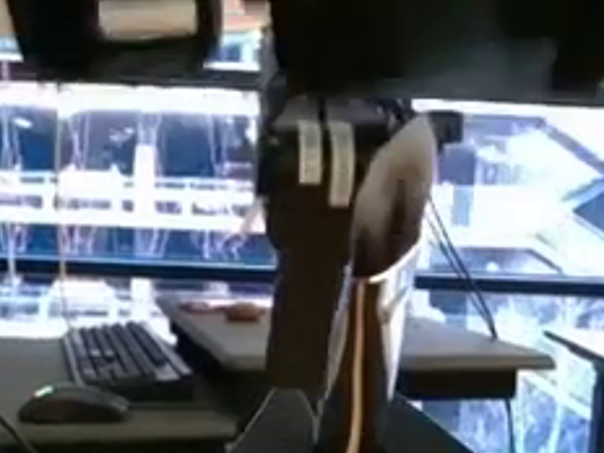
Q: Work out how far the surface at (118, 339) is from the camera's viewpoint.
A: That's 1346 millimeters.
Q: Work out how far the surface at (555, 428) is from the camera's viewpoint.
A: That's 3421 millimeters.
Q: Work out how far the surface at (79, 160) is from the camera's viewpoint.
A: That's 3634 millimeters.
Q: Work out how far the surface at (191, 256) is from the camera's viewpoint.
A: That's 3601 millimeters.
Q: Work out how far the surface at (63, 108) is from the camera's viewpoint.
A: That's 3632 millimeters.
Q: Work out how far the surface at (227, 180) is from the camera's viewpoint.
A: That's 3610 millimeters.
